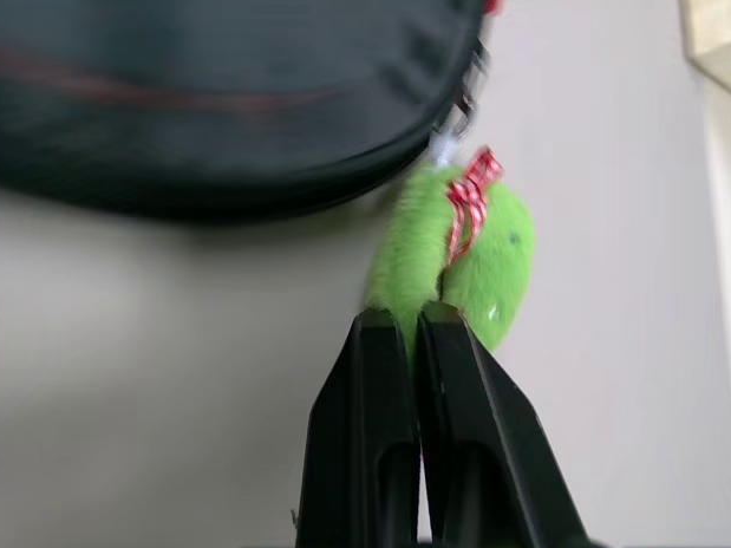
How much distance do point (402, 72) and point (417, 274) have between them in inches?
2.97

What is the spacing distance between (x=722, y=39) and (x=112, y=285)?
46.5 cm

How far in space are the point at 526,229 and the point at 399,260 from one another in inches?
2.58

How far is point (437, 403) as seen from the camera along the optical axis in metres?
0.067

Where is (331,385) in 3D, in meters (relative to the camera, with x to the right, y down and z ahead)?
(-0.005, 0.017, 0.072)

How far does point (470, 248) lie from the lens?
128 millimetres

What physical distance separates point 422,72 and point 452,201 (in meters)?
0.054

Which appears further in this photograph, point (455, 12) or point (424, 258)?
point (455, 12)

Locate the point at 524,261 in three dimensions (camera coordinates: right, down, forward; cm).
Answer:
(4.9, -0.4, 14.4)

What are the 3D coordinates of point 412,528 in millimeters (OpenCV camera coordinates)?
(7, 36, 64)

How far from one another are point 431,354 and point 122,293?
72 mm

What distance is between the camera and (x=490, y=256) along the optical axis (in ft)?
0.432

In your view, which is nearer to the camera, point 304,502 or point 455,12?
point 304,502

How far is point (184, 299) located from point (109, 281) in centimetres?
1.7

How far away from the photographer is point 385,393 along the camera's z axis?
0.067 meters

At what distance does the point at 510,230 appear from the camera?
141 millimetres

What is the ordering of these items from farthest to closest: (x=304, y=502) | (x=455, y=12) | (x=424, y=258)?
(x=455, y=12), (x=424, y=258), (x=304, y=502)

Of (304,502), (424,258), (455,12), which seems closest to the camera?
(304,502)

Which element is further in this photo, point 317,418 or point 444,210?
point 444,210

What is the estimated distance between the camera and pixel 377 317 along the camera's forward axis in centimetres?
8.5

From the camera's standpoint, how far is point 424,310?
0.286 ft

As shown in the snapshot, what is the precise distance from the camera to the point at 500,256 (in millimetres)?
133

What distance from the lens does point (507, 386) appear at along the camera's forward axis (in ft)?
0.236
